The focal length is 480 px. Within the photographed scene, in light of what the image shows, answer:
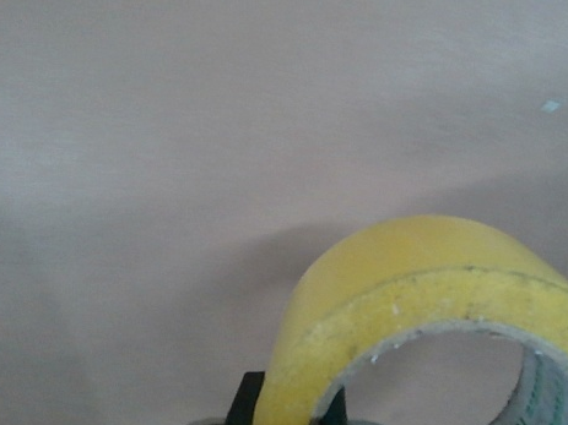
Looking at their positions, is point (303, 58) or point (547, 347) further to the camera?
point (303, 58)

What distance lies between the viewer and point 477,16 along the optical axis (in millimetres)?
231

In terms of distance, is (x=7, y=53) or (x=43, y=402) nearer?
(x=7, y=53)

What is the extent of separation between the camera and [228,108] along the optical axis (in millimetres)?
239

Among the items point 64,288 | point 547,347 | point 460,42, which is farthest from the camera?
point 64,288

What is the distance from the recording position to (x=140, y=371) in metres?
0.260

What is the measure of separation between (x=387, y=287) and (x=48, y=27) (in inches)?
8.33

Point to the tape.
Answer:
[464, 370]

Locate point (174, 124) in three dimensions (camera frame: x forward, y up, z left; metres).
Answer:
(0.241, 0.043, 0.053)

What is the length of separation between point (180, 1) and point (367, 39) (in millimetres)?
90

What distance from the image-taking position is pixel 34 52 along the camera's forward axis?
0.237 metres

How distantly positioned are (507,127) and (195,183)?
0.530ft

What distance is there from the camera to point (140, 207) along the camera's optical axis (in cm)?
24.7

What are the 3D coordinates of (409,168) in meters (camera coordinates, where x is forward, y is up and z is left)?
(0.242, 0.023, -0.065)

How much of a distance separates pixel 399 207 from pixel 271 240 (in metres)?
0.069

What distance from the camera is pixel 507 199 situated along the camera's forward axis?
0.244m

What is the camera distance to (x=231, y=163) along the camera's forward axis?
24.3cm

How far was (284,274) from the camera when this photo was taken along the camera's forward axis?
251 mm
